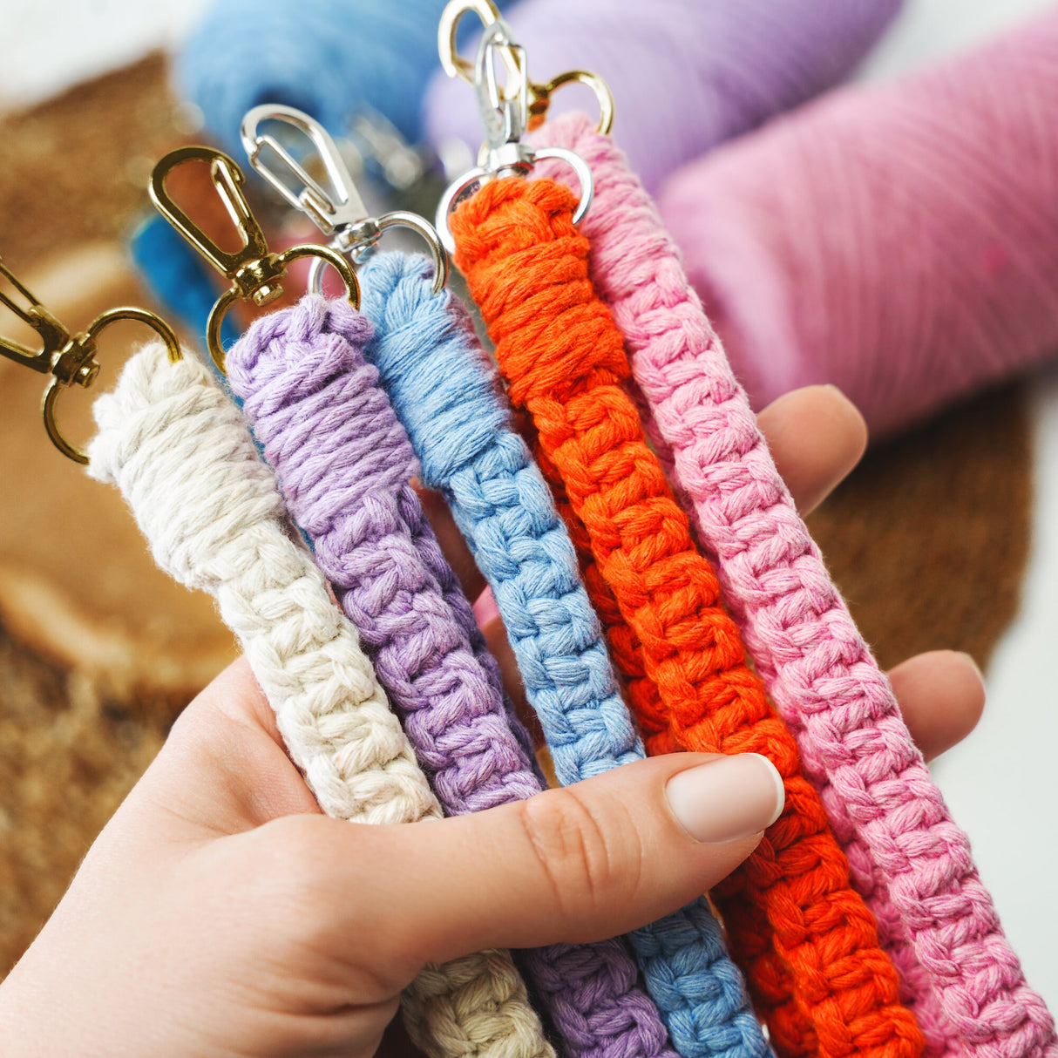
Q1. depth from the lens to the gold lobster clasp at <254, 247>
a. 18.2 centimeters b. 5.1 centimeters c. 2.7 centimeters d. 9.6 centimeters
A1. a

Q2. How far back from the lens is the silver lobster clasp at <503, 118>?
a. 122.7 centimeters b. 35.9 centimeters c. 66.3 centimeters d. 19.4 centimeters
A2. d

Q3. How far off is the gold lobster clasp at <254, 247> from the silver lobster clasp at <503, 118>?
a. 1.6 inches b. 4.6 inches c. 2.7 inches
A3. a

